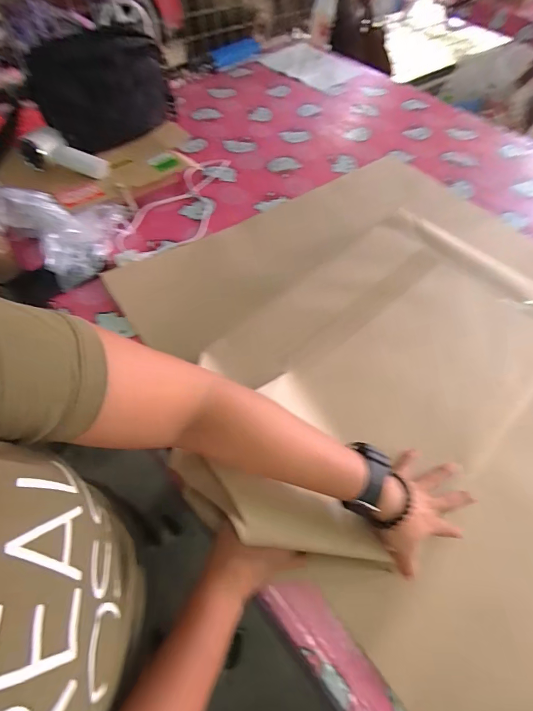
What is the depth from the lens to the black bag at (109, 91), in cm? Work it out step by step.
Opposite edges: (32, 99), (163, 62)
Physical span across the line of sight: about 27.8 cm
Span in pixels = sqrt((163 - 32)^2 + (99 - 62)^2) = 136 px
Focal length: about 370 px
Depth = focal length * physical span / span in pixels = 370 * 27.8 / 136 = 75.6 cm
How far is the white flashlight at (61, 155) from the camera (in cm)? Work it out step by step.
Opposite edges: (26, 134), (102, 179)
Physical span across the line of sight: about 17.4 cm
Span in pixels = sqrt((102 - 26)^2 + (179 - 134)^2) = 88 px
Depth = focal length * physical span / span in pixels = 370 * 17.4 / 88 = 73.2 cm
